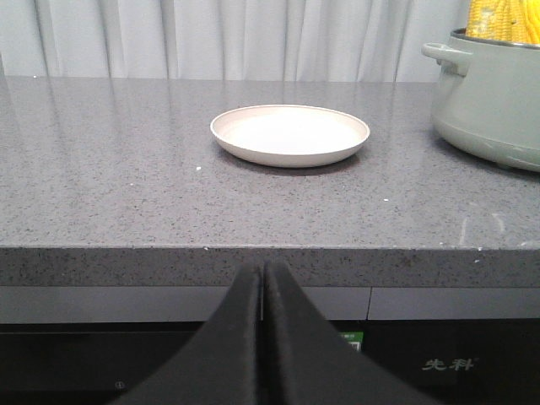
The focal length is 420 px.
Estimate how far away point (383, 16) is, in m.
0.842
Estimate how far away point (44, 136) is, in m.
0.557
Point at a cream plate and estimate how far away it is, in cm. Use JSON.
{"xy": [271, 135], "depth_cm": 55.1}
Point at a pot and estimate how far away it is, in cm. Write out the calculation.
Pixel: (486, 100)
Opposite edges: (480, 39), (480, 157)
Size in the image = 157 - 39 = 118 px
Actual size ≈ 12.6 cm
Distance from the camera = focal length × actual size / size in the image = 420 × 12.6 / 118 = 44.8 cm
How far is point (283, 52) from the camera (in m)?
0.888
